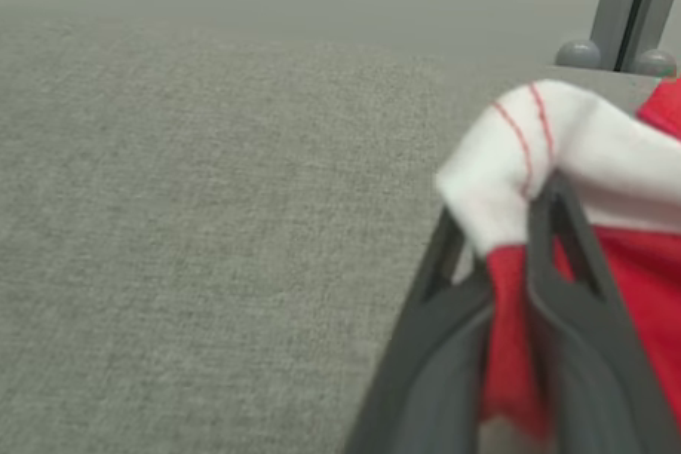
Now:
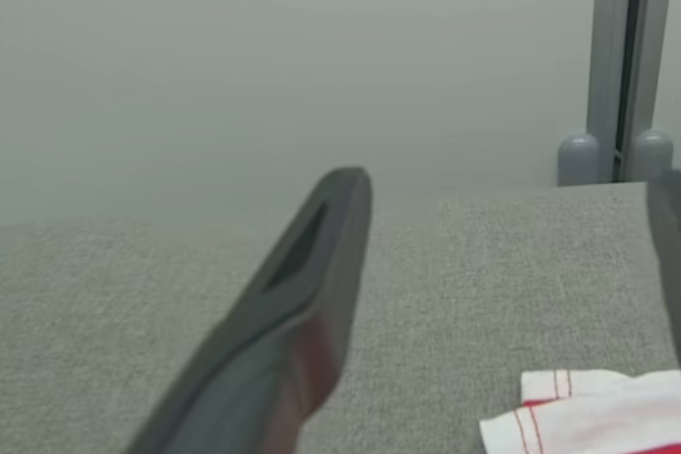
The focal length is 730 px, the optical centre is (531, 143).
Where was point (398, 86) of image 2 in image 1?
out of view
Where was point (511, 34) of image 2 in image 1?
out of view
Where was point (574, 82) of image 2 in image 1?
out of view
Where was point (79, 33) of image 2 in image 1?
out of view
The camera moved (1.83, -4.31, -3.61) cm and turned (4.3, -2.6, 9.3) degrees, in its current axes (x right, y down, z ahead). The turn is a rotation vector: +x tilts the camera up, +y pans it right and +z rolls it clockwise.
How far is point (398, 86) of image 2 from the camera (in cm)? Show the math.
Match in image 1: out of view, so can't triangulate
Depth by eye ≈ 63.3 cm
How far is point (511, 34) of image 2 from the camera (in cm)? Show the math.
Match in image 1: out of view, so can't triangulate
Depth by eye ≈ 61.9 cm
